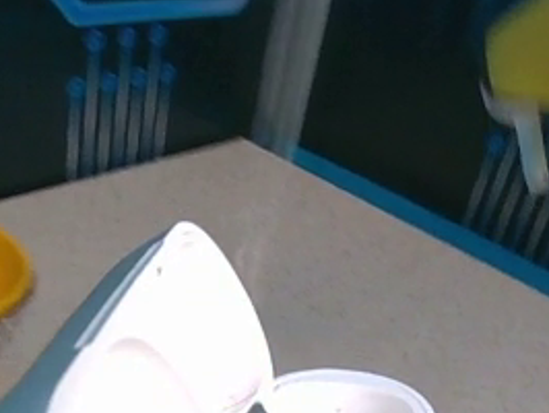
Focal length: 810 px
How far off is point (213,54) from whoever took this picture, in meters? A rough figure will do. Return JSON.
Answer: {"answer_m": 0.85}
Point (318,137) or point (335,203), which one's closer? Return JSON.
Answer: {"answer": "point (335,203)"}
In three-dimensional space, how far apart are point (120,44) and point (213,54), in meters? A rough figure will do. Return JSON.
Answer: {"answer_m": 0.13}
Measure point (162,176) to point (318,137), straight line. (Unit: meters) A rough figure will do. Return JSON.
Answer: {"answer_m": 0.22}
